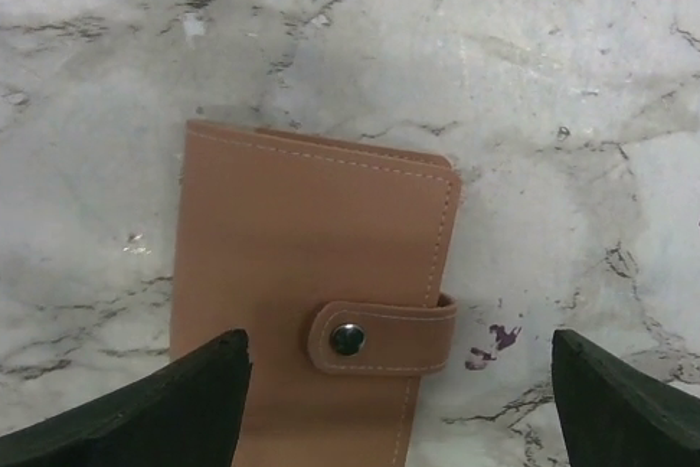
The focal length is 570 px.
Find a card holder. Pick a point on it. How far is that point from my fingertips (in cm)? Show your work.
Where the fingertips would meet: pixel (398, 345), depth ~ 14.9 cm
Card holder: pixel (310, 303), depth ~ 16.1 cm
Ahead = object depth - fingertip depth = 16.1 - 14.9 = 1.2 cm
Right of the fingertips ~ -2.5 cm
Down from the fingertips ~ -1.0 cm
Distance = sqrt(ahead**2 + right**2 + down**2) = sqrt(1.2**2 + (-2.5)**2 + (-1.0)**2) = 2.9 cm
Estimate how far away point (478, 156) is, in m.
0.174
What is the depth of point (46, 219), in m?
0.164
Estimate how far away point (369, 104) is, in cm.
16.6
